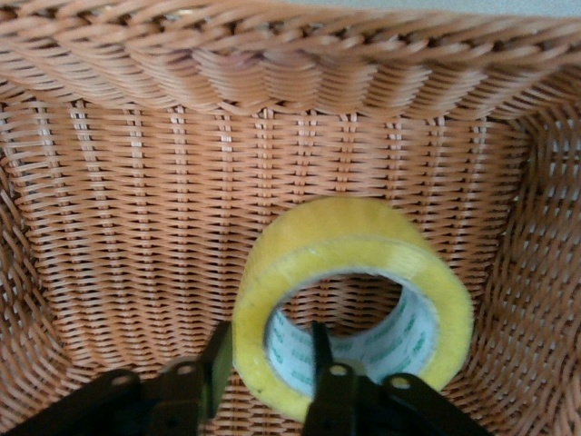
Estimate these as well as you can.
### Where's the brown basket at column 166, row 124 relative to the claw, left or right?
left

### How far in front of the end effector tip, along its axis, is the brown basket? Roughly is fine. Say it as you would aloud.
two centimetres

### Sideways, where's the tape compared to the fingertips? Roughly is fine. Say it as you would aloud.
right three centimetres

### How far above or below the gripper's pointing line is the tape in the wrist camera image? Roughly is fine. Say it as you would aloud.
up six centimetres

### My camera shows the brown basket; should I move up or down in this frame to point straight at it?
up

